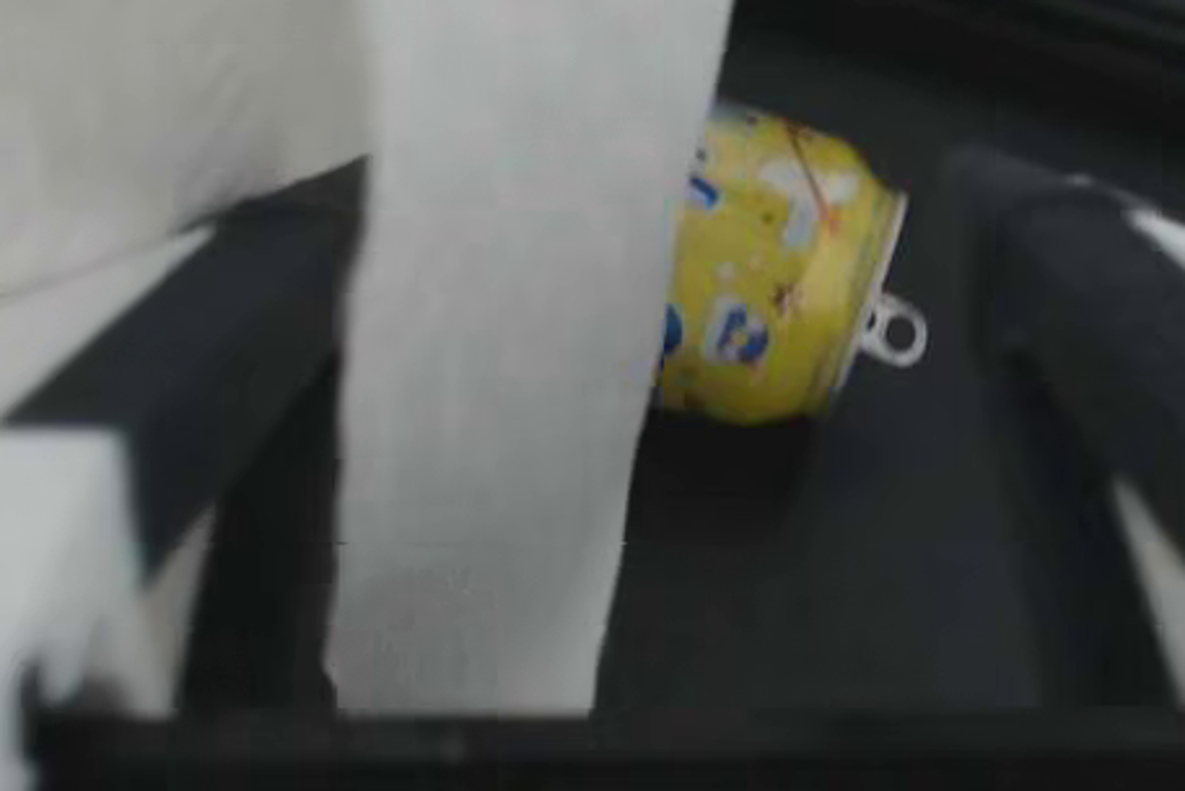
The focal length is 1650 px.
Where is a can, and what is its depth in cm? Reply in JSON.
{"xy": [786, 239], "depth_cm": 33.3}
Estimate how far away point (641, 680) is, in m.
0.31
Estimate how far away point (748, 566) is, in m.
0.34
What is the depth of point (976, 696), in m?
0.32
